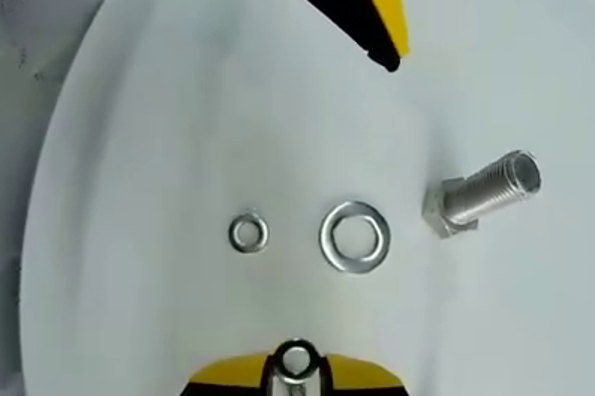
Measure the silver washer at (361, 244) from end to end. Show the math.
Actual size ≈ 3.4 cm
Opposite edges: (330, 213), (379, 263)
Apparent size = sqrt((379 - 330)^2 + (263 - 213)^2) = 70 px
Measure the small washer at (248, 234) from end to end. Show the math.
Actual size ≈ 1.9 cm
Opposite edges: (237, 216), (259, 250)
Apparent size = sqrt((259 - 237)^2 + (250 - 216)^2) = 40 px
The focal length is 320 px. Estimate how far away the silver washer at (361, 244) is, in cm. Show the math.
Depth = focal length * actual size / apparent size = 320 * 3.4 / 70 = 15.5 cm
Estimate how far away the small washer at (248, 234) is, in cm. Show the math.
Depth = focal length * actual size / apparent size = 320 * 1.9 / 40 = 15.2 cm
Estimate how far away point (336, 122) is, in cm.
16.4
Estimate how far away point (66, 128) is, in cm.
16.3
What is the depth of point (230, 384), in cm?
7.9
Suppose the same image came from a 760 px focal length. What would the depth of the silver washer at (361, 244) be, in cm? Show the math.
Depth = focal length * actual size / apparent size = 760 * 3.4 / 70 = 36.9 cm
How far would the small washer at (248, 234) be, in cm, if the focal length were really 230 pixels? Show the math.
Depth = focal length * actual size / apparent size = 230 * 1.9 / 40 = 10.9 cm
